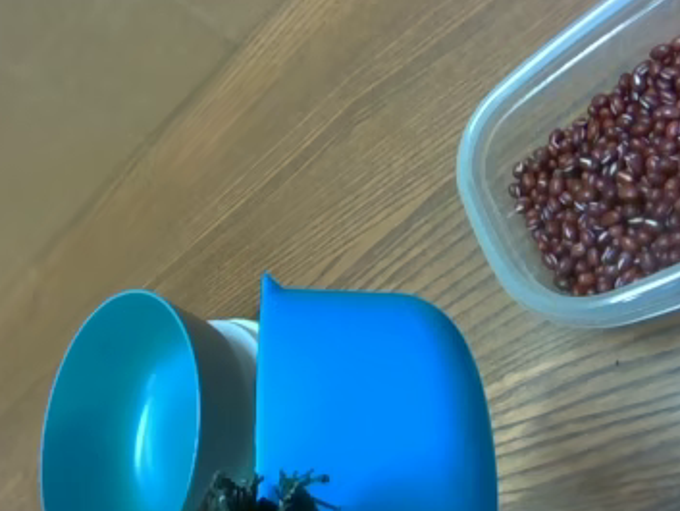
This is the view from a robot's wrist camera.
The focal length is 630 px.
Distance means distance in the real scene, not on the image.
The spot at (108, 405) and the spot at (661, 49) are 15 inches apart.
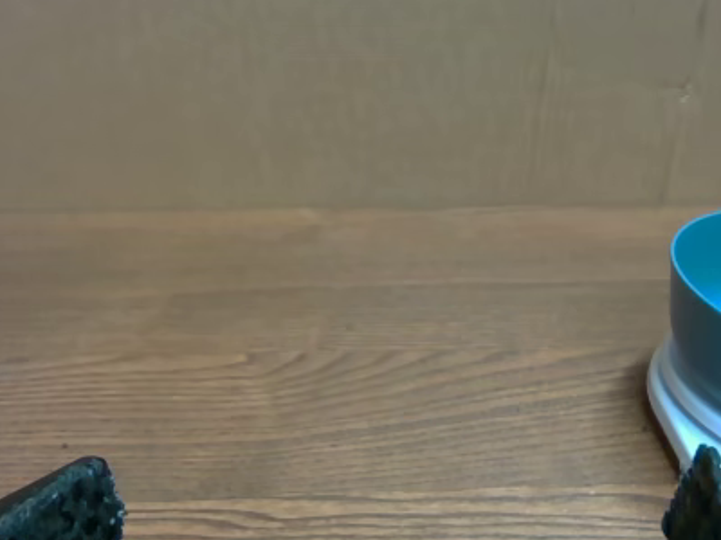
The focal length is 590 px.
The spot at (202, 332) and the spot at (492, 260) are 10 inches apart.
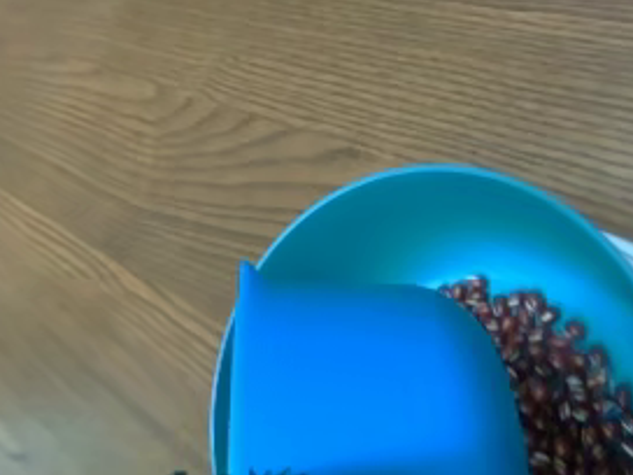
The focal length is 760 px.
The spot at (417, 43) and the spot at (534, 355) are 7 inches apart.
